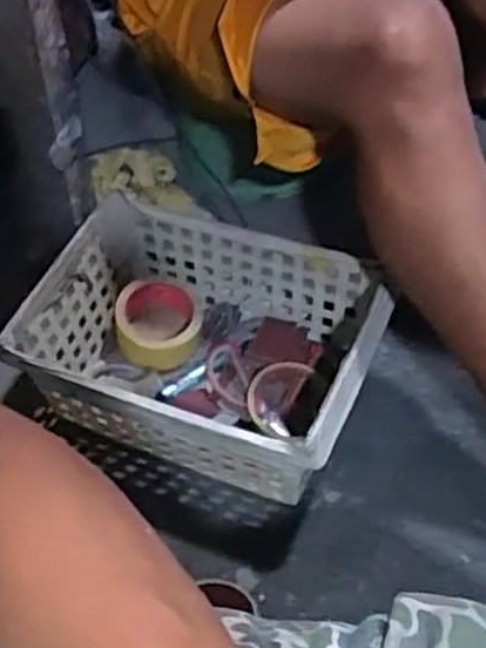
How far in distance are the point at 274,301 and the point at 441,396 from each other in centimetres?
21.5

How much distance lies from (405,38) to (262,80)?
0.162m

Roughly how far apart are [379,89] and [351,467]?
1.232ft

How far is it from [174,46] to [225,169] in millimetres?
365

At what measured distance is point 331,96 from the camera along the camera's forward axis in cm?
69.7

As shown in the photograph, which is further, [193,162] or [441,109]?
[193,162]

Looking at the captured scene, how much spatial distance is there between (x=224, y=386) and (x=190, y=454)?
0.101 metres

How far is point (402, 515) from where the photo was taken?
0.811m

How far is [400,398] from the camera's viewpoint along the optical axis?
91.5 centimetres

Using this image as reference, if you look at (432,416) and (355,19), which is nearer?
(355,19)

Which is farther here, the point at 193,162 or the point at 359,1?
the point at 193,162

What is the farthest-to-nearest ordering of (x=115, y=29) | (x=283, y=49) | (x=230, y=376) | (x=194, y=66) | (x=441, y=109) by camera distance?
(x=115, y=29)
(x=230, y=376)
(x=194, y=66)
(x=283, y=49)
(x=441, y=109)

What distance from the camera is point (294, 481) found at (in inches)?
31.65

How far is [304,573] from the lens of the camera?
0.798 m

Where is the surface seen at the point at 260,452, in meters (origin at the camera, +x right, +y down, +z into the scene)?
(0.015, 0.114, 0.719)

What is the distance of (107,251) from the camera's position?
92.7cm

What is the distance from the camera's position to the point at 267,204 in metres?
1.186

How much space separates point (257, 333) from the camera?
94.4cm

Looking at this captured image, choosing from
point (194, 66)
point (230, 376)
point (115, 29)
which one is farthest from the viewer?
point (115, 29)

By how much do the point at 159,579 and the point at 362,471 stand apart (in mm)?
565

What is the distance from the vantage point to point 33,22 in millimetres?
704

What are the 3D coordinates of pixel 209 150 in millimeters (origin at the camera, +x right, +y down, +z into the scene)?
(-49, -251, 1187)

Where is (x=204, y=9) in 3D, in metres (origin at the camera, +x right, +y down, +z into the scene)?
(-0.036, -0.294, 0.767)
